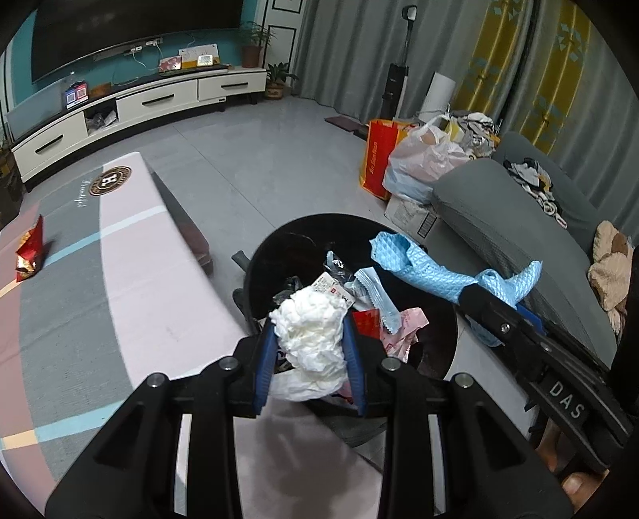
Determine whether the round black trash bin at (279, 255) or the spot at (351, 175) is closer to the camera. The round black trash bin at (279, 255)
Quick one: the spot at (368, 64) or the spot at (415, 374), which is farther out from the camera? The spot at (368, 64)
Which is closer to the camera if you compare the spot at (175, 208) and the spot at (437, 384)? The spot at (437, 384)
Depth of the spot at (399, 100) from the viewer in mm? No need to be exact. About 1376 millimetres
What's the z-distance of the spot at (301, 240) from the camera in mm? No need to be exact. About 290 millimetres
